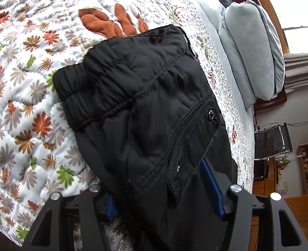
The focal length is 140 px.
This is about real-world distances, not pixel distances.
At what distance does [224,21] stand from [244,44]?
0.769 ft

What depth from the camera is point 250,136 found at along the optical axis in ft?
3.080

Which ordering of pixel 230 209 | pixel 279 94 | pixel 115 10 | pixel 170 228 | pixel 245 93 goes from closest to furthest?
1. pixel 230 209
2. pixel 170 228
3. pixel 115 10
4. pixel 245 93
5. pixel 279 94

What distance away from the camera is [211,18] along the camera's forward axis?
713 mm

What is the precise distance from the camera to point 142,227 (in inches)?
3.20

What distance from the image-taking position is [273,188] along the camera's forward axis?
1.376 meters

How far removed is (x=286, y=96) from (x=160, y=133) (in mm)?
2490

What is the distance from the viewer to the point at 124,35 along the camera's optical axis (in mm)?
140

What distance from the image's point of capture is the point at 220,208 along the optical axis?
0.063m

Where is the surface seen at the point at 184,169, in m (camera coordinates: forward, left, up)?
(0.117, -0.026, -0.038)

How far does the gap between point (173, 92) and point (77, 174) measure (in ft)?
0.322

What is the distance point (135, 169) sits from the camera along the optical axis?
0.073m

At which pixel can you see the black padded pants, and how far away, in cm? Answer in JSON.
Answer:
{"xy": [147, 121], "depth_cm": 7.8}

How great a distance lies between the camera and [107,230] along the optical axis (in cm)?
9.6

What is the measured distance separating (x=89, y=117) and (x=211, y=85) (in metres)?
0.424

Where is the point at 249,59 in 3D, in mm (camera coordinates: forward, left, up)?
(729, -631, 446)

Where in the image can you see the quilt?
(25, 103)

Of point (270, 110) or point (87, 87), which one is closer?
point (87, 87)

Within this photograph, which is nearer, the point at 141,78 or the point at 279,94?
the point at 141,78
